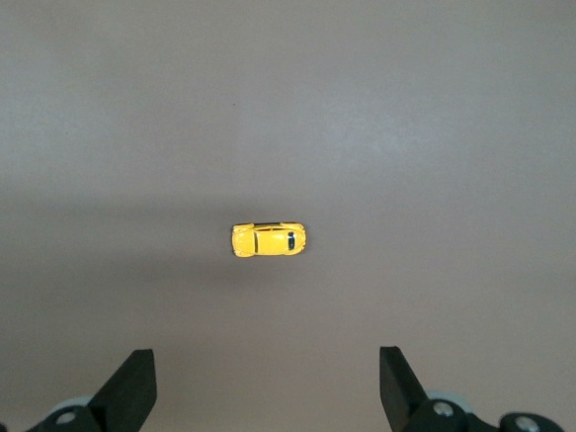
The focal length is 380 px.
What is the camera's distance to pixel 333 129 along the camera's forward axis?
54.4cm

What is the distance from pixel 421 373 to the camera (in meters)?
0.585

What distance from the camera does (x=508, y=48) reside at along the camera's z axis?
0.521 meters

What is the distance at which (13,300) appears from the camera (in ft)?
1.937

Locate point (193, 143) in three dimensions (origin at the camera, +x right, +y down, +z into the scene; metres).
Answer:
(-0.137, -0.104, 0.552)

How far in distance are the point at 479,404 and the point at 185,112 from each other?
2.069 ft

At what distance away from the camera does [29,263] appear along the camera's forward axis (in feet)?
1.911

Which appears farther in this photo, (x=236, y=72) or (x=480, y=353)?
(x=480, y=353)

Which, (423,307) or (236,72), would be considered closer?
(236,72)

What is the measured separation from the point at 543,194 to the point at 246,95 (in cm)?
45.3

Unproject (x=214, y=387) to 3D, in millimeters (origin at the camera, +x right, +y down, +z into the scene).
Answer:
(-114, 268, 599)

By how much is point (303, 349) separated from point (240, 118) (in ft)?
1.177

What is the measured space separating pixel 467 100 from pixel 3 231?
0.709 metres

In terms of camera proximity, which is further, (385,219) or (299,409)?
(299,409)

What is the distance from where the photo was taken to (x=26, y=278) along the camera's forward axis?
0.585m

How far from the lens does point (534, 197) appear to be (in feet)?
1.792

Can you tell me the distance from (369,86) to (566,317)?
45.7 cm

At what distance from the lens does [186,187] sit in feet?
1.840

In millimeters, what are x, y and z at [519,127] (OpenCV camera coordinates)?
(329, -127, 534)

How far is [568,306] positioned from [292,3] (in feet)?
1.970

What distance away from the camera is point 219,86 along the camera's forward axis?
0.541 meters
